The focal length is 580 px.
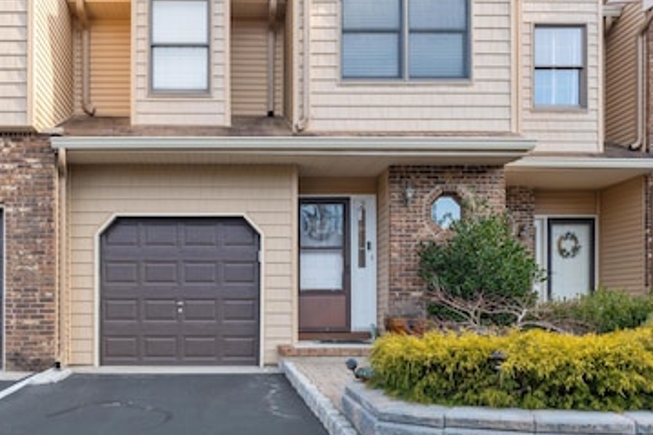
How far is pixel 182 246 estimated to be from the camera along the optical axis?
29.5 feet

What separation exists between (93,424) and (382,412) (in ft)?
9.65

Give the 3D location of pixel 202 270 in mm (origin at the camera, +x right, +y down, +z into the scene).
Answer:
(-1963, 836, 9004)

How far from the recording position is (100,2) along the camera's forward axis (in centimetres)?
967

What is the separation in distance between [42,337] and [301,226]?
4.61m

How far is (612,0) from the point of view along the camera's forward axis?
40.3 ft

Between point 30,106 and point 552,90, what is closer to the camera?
point 30,106

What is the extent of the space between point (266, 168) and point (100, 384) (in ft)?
13.4

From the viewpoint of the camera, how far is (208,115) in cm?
935

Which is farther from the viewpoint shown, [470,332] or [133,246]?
[133,246]

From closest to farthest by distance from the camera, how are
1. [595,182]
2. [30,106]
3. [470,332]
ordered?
1. [470,332]
2. [30,106]
3. [595,182]

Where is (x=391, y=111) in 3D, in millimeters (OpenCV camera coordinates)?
(973, -1648, 9597)

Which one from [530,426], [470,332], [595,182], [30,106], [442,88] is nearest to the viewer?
[530,426]

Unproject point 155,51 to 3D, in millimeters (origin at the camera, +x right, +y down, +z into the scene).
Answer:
(-2796, -2694, 9310)

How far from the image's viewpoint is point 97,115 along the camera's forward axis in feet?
33.2

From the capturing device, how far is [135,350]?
8.69 meters

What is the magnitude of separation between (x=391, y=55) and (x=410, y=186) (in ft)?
6.88

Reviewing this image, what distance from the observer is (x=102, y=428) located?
5.44 m

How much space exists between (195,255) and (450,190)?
13.7 ft

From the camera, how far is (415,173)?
9672 millimetres

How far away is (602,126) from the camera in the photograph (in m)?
11.4

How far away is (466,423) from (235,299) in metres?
5.04

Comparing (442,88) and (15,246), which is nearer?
(15,246)
